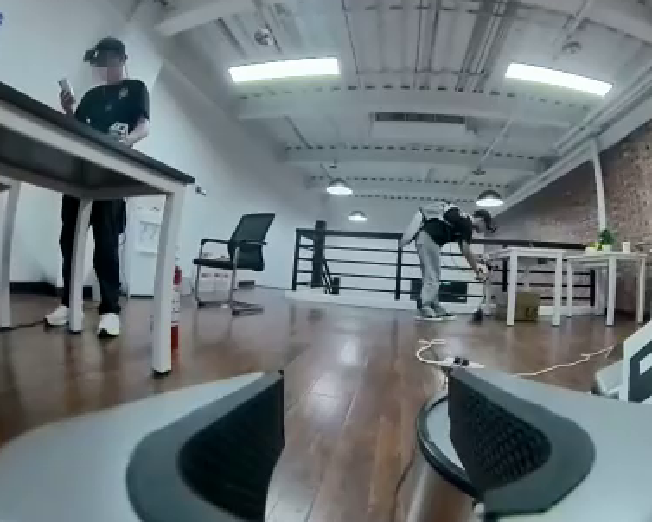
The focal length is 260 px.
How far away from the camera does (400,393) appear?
2.932 ft

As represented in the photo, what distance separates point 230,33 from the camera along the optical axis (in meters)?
2.354

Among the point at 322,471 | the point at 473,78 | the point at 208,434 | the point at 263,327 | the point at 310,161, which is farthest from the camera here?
the point at 310,161

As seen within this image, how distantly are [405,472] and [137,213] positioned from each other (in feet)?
9.383

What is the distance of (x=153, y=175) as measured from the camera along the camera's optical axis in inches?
31.79

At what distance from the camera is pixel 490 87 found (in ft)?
8.527

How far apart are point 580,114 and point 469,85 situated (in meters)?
1.752

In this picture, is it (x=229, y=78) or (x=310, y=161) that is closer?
(x=229, y=78)

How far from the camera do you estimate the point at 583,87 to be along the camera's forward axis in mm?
1482

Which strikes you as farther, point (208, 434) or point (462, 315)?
point (462, 315)

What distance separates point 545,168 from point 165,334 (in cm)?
614.3

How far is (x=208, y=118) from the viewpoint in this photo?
3255 millimetres

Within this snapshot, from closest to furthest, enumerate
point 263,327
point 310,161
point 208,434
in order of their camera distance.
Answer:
point 208,434
point 263,327
point 310,161

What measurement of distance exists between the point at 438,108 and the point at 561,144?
2.330m

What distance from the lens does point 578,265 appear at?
7.647 feet

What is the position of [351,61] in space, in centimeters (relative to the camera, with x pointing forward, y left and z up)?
(269.9, -25.0, 246.8)

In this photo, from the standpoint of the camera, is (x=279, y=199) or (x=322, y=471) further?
(x=279, y=199)

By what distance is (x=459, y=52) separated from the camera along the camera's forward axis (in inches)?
86.46

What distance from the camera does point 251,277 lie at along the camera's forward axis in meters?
5.027

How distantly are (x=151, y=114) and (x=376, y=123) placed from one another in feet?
9.750

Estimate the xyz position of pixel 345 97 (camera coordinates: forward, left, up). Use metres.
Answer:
(3.268, -0.214, 2.300)

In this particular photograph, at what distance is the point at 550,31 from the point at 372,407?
3556mm

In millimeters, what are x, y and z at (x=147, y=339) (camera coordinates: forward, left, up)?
(1242, 936, -414)
